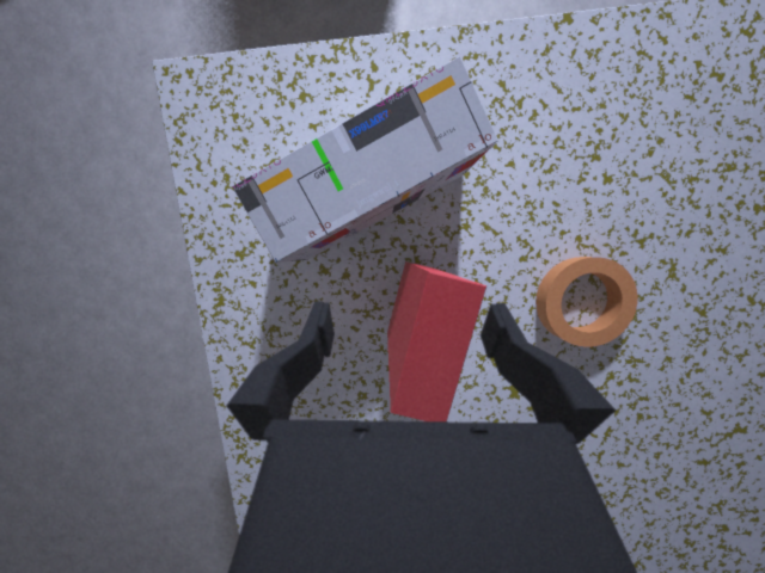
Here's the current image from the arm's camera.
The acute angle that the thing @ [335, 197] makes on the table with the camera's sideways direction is 28°.
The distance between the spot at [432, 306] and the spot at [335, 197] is 13.9 cm.
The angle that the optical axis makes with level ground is 83°.
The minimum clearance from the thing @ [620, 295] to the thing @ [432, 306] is 14.2 cm.
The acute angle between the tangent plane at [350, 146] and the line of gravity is 90°.
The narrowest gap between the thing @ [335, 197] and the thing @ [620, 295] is 16.9 cm.
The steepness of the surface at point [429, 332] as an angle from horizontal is 0°.
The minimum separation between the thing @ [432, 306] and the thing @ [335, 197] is 6.2 cm.
